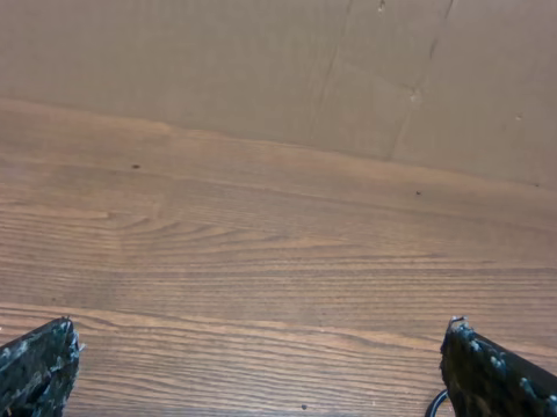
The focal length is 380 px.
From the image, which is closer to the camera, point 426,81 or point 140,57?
point 140,57

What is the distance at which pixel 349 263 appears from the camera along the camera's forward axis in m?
0.39

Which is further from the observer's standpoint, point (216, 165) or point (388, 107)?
point (388, 107)

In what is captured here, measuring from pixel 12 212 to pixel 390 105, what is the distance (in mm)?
532

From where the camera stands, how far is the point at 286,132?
0.61 metres

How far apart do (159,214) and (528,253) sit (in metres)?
0.46

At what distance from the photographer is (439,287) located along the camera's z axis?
392 millimetres

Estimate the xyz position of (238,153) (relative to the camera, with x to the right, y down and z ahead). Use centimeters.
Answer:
(-5.9, -8.0, 54.9)

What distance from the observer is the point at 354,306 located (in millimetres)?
341

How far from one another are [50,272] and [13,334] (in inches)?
2.36

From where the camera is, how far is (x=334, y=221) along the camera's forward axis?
452 millimetres

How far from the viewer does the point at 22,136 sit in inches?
17.91

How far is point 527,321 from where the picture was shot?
0.38 meters

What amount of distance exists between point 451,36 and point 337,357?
1.665 feet

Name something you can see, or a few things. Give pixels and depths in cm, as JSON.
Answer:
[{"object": "cardboard wall", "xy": [474, 94], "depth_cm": 61.3}]

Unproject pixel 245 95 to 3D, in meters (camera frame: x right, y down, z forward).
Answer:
(-0.051, -0.173, 0.575)

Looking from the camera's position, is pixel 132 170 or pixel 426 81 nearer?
pixel 132 170

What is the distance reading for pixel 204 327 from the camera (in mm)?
284
